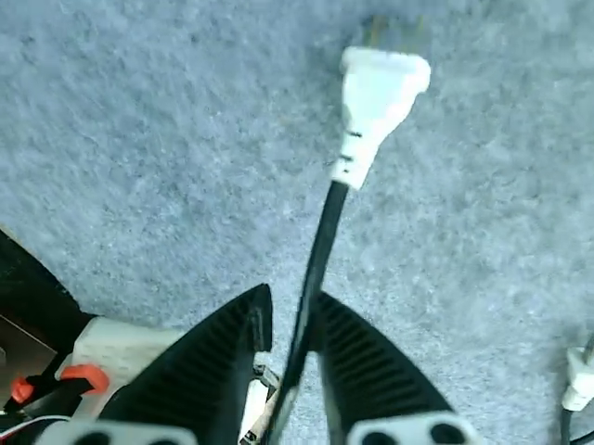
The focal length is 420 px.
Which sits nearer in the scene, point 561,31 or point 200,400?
point 200,400

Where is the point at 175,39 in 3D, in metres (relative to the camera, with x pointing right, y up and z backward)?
(-0.042, 0.058, -0.133)

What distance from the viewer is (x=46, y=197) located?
17.2 centimetres

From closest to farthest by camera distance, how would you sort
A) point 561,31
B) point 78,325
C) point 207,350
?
point 207,350 → point 561,31 → point 78,325

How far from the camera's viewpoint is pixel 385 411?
8.1cm

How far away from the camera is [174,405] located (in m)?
0.082

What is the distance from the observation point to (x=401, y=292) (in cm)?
17.9

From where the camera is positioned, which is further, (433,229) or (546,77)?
(433,229)

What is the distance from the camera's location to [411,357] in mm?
203

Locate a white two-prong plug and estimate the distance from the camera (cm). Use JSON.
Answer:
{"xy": [381, 89], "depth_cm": 11.8}

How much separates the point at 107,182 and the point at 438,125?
0.411ft

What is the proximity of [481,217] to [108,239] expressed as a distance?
0.497 feet

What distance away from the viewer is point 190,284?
0.614 feet

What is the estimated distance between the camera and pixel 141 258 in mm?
182

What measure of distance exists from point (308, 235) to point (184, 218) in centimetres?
5.1

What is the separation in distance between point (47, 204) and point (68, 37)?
7.1cm

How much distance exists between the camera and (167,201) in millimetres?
166

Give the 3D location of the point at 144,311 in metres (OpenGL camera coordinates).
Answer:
(-0.077, -0.042, -0.199)
